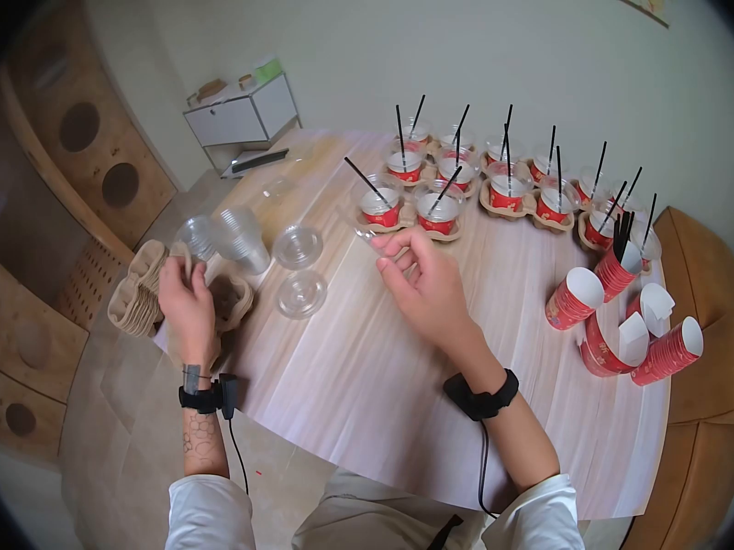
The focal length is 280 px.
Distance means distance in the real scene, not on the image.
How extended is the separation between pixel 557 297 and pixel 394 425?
12.71 inches

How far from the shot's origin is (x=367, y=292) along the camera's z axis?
0.499 m

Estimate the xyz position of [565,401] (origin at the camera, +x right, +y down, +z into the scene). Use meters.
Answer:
(0.320, 0.203, 0.339)

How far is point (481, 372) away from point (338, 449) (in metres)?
0.249

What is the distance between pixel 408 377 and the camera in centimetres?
41.3

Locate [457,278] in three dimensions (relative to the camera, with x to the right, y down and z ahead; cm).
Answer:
(9.4, 0.3, 28.4)

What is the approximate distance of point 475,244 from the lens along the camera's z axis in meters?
0.523

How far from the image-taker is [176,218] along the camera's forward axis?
2030 mm

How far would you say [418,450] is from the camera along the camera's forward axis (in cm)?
35.2

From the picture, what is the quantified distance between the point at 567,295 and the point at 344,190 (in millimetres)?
519

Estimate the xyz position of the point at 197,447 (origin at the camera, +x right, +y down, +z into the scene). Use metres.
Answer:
(-0.241, 0.240, 0.288)

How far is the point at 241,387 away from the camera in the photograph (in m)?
0.440

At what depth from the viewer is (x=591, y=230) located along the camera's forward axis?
1.427 feet

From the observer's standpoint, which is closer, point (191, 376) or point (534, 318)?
point (191, 376)

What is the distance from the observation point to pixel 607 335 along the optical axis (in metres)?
0.381

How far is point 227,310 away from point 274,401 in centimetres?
21.4

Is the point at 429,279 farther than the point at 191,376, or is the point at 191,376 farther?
the point at 191,376

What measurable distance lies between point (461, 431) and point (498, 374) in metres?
0.146

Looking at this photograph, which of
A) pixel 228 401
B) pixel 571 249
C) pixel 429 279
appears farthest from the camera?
pixel 571 249

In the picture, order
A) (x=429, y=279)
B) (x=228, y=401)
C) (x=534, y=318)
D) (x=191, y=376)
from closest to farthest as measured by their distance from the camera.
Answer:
1. (x=429, y=279)
2. (x=191, y=376)
3. (x=228, y=401)
4. (x=534, y=318)

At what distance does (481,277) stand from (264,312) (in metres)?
0.410

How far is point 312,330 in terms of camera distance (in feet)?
1.578

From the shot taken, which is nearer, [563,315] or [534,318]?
[563,315]
